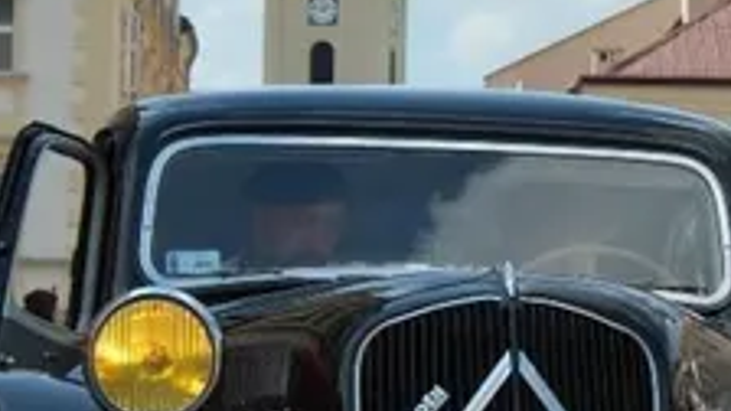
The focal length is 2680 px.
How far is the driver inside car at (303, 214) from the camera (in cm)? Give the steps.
Edges: (297, 160), (297, 267)
Physical size ≈ 26.6 cm
Size in pixels = 267 − 160 = 107 px
Distance = focal length × physical size / size in pixels = 2680 × 26.6 / 107 = 666.2 cm
